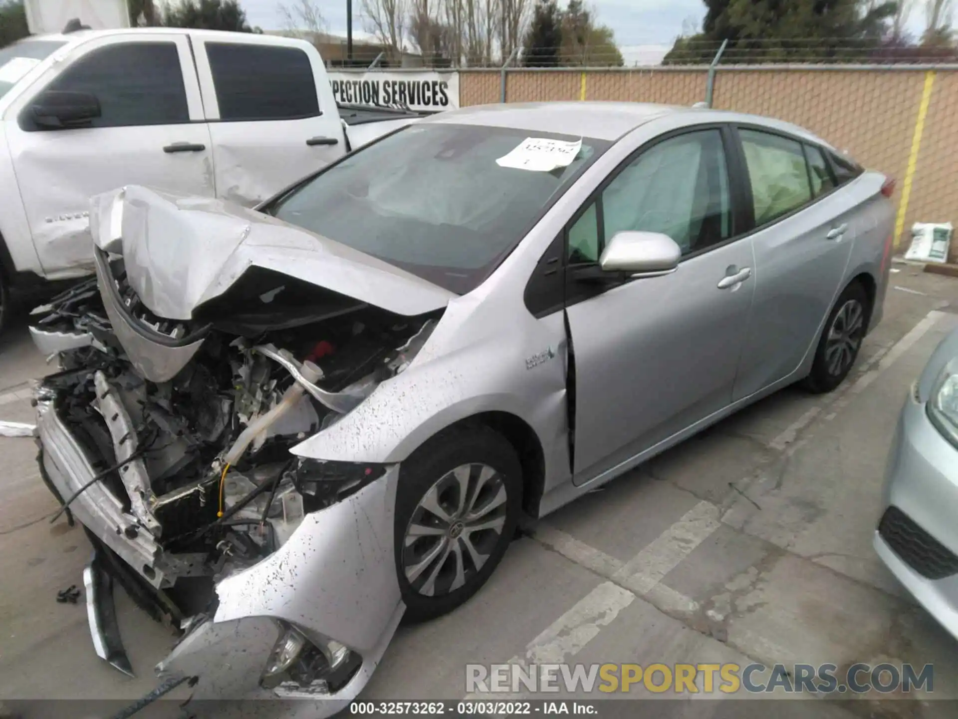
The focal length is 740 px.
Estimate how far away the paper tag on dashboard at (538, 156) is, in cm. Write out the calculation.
Edge pixels: (496, 159), (572, 161)
Actual span ≈ 31.0 cm
Span in the image = √((572 - 496)² + (161 - 159)²) = 76 px
Distance = focal length × actual span / span in the image = 740 × 31.0 / 76 = 301.8 cm
